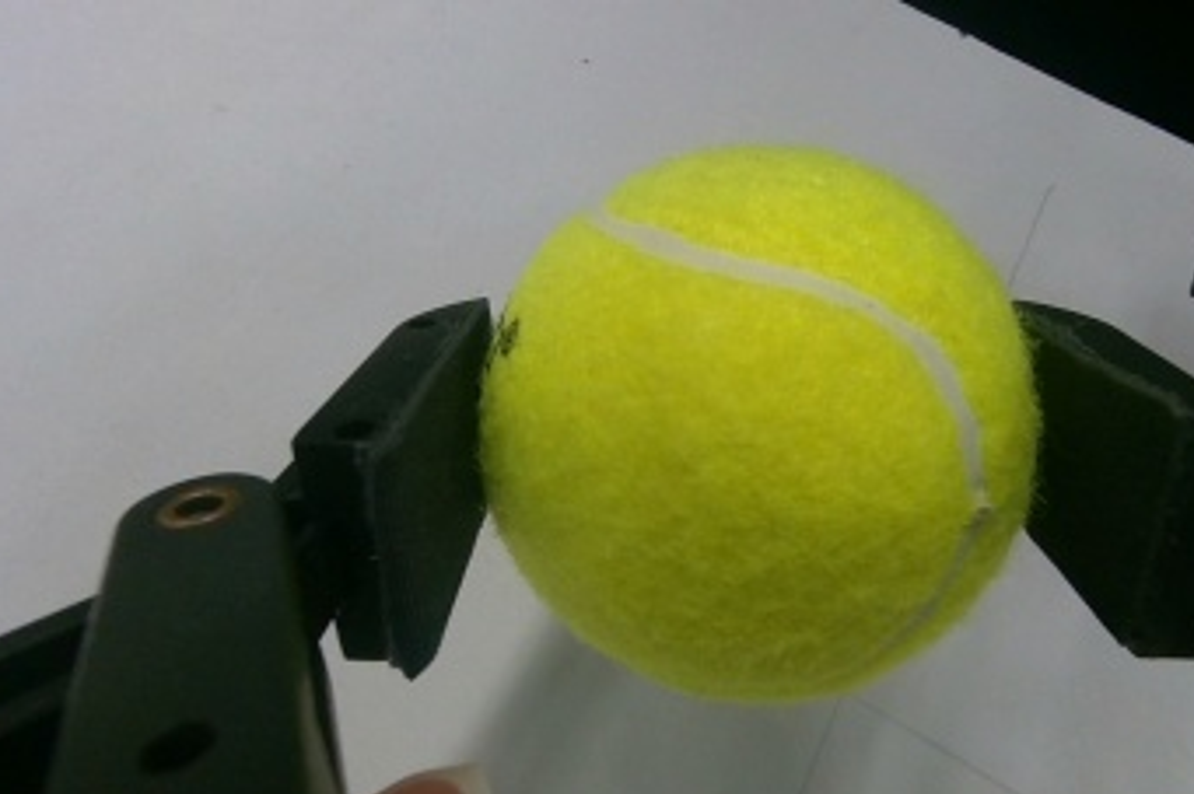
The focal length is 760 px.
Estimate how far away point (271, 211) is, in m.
0.189
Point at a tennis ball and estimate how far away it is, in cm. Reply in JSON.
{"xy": [761, 407], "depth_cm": 5.8}
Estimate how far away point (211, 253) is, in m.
0.180
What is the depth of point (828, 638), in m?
0.065
